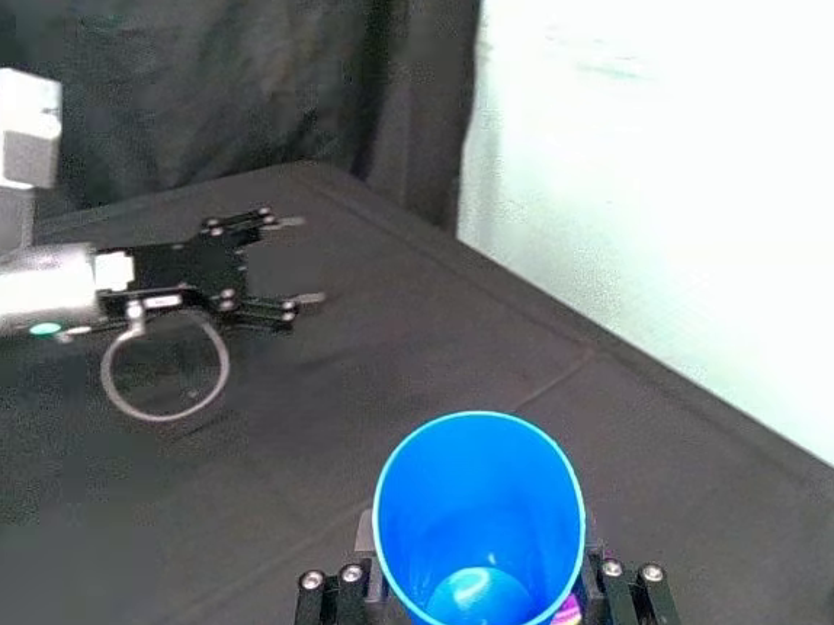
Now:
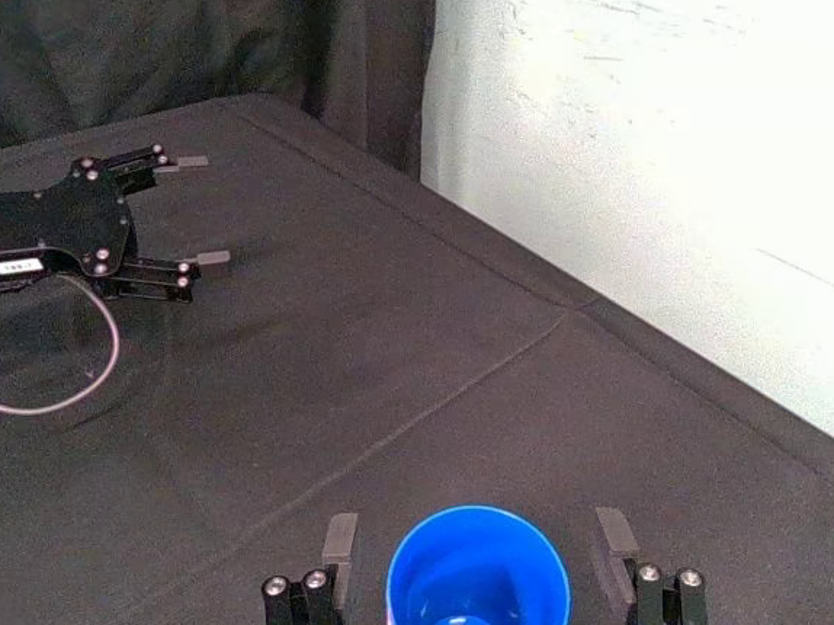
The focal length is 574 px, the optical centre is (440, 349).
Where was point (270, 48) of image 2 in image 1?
[329, 123]
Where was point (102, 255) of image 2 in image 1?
[228, 294]
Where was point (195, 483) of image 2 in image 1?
[287, 482]
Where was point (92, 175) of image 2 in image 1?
[216, 231]
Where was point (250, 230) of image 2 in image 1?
[317, 278]
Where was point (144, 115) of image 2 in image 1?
[220, 178]
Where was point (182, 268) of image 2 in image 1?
[286, 305]
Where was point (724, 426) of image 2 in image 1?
[728, 449]
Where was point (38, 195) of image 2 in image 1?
[178, 246]
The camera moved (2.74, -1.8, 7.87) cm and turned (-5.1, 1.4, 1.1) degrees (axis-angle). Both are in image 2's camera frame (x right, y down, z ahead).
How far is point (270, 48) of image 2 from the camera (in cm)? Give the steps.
In image 1: (329, 123)
Lens distortion: small
With the camera's turn undone = (329, 123) rotated by (5.1, -1.4, -1.1) degrees = (305, 63)
Parallax in x = 305 - 270 = 35 px
Pixels from centre = 305 - 440 = -135 px
Depth = (focal length * move right - pixels from centre * move ahead) / parallax = (574 * 2.74 - (-135) * 7.87) / 35 = (1572.76 - (-1062.45)) / 35 = 2635.21 / 35 = 75.3 cm
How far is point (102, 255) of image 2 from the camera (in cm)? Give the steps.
In image 1: (228, 294)
Lens distortion: small
With the camera's turn undone = (228, 294) rotated by (5.1, -1.4, -1.1) degrees = (208, 245)
Parallax in x = 208 - 102 = 106 px
Pixels from centre = 208 - 440 = -232 px
Depth = (focal length * move right - pixels from centre * move ahead) / parallax = (574 * 2.74 - (-232) * 7.87) / 106 = (1572.76 - (-1825.84)) / 106 = 3398.6 / 106 = 32.1 cm
